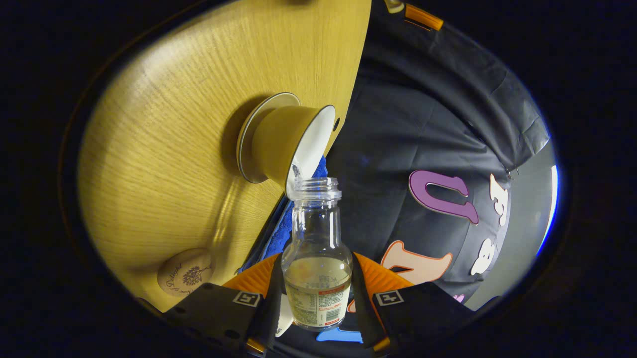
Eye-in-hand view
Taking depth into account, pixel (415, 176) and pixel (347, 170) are 281 millimeters apart.
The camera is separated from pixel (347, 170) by 616 millimeters.
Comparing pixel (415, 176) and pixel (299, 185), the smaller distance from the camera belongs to pixel (299, 185).
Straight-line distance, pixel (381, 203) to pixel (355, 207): 102 millimeters.
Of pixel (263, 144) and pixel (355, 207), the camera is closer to pixel (263, 144).
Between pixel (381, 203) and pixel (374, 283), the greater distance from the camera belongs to pixel (381, 203).
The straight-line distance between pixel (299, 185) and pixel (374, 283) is 98 millimeters.
